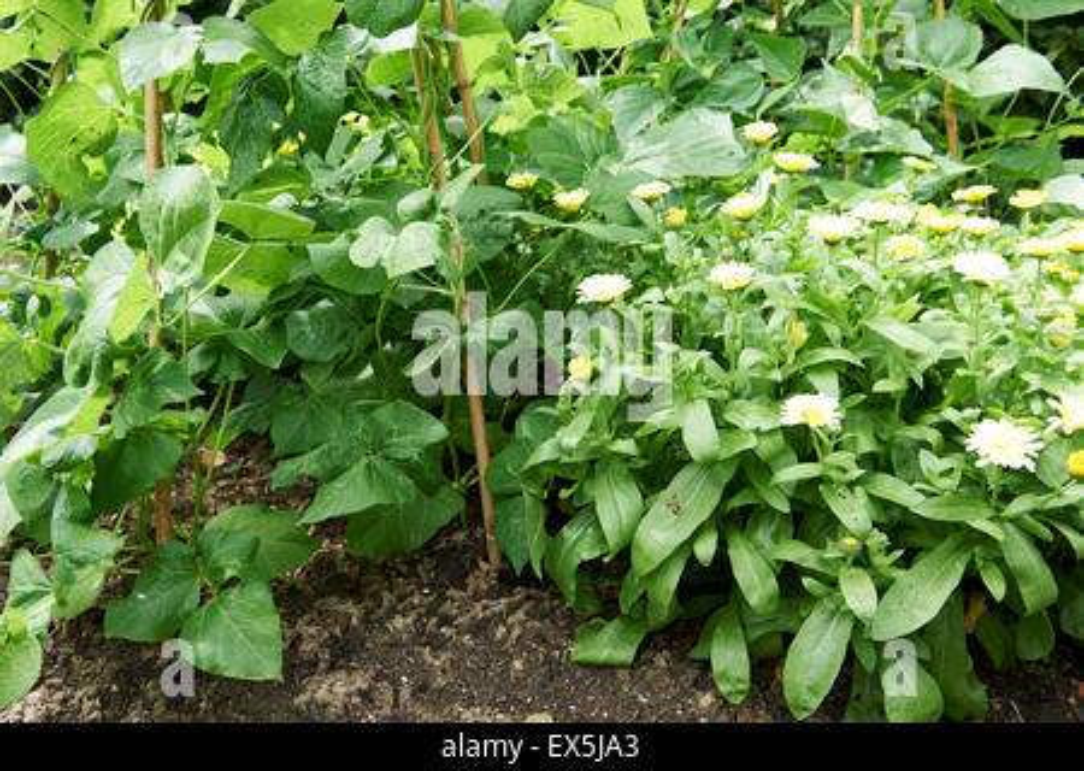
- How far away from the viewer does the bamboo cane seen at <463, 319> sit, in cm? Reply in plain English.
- It's about 147 centimetres away.
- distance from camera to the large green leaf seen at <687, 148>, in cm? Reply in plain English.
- It's 158 centimetres away.
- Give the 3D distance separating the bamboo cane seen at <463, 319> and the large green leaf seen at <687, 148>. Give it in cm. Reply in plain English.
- ~31 centimetres
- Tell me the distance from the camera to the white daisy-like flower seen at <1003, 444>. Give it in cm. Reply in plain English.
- It's roughly 130 centimetres from the lens.
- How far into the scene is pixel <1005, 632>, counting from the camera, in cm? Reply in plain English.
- 139 centimetres.
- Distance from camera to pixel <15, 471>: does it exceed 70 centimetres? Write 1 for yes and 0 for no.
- 1
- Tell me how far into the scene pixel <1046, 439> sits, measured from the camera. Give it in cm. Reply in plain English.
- Roughly 134 centimetres from the viewpoint.
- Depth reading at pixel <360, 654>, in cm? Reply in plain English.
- Around 147 centimetres.
